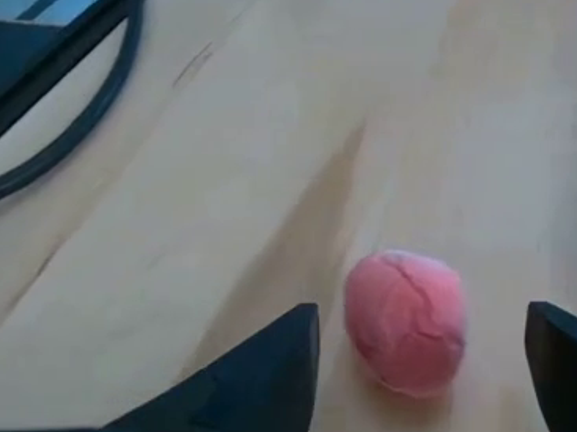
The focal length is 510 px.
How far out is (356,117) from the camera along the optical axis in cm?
20.4

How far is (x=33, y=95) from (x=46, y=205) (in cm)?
6.8

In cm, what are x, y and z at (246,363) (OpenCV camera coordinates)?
(-0.6, 2.2, 7.8)

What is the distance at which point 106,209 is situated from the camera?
0.190 metres

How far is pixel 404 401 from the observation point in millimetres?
126

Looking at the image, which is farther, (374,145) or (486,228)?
(374,145)

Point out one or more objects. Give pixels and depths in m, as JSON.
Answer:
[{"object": "pink fruit", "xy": [407, 319], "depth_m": 0.112}]

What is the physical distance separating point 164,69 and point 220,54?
2.6cm

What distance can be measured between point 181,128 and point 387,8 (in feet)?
0.404

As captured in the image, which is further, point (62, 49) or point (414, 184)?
point (62, 49)

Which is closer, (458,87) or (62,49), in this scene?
(458,87)

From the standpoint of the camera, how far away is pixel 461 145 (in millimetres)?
183

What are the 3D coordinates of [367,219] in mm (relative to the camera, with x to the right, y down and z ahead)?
(26, 1, 168)

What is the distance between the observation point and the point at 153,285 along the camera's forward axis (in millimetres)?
165

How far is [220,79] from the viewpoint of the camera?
0.773 feet

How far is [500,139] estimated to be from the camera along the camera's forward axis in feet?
0.598

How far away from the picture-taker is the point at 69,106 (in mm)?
234

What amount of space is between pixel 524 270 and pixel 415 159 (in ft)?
0.193
